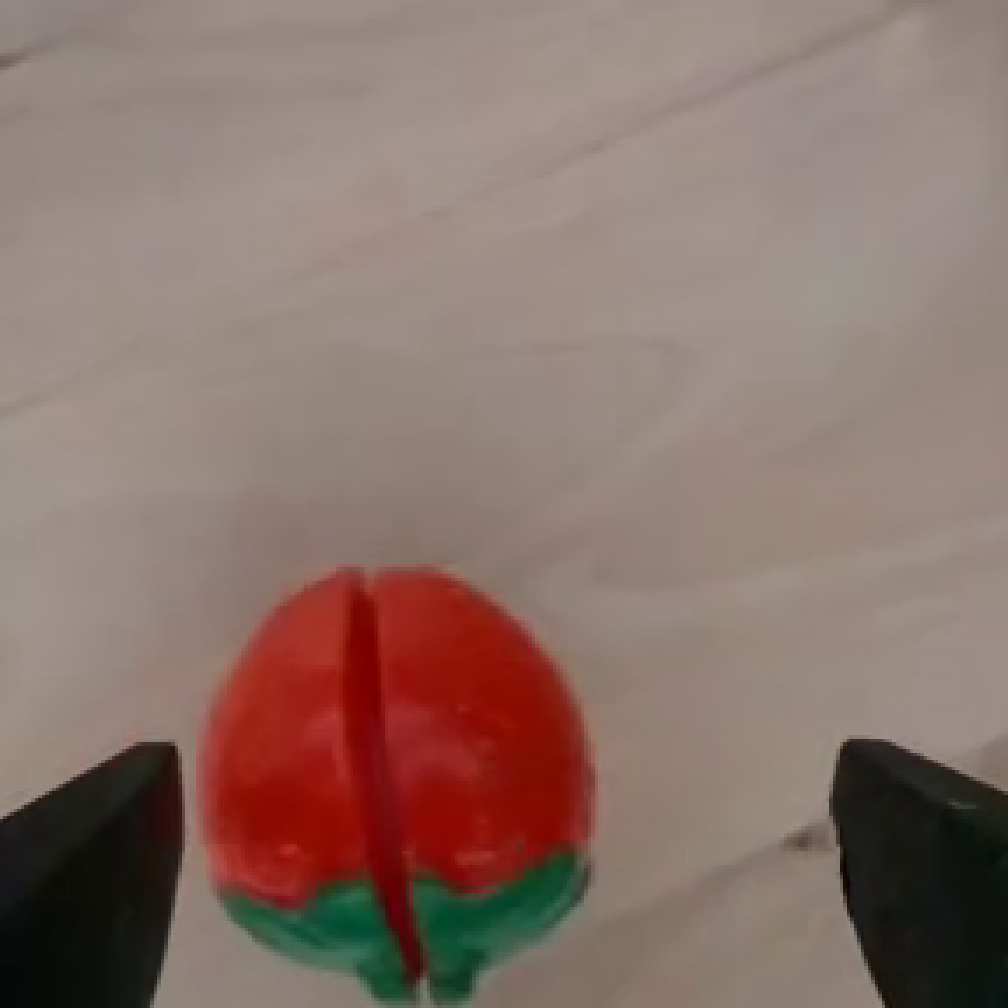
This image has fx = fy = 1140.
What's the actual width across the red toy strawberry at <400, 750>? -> That'd be about 4.0 cm.
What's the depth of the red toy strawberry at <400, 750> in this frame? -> Its depth is about 11.1 cm.
